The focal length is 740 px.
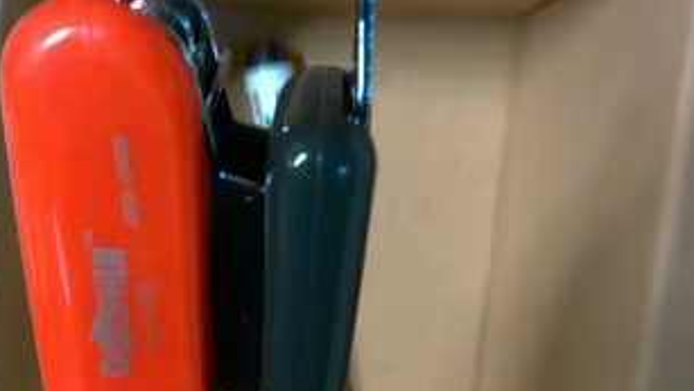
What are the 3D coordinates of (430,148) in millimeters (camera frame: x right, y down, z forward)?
(26, -15, 258)

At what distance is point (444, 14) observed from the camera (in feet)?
0.835

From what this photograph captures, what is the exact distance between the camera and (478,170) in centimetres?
25.9

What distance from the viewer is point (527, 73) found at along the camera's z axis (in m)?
0.255

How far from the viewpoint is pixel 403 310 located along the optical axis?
259 millimetres

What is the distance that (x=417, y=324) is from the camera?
0.852ft

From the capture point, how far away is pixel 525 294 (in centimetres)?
24.6

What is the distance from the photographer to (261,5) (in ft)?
0.804

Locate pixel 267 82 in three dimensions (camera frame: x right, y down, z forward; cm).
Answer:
(-2.6, -3.6, 23.9)

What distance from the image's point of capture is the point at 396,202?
0.257 m

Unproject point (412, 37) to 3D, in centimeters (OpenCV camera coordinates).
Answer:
(2.0, -5.1, 25.6)

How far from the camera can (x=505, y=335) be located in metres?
0.255
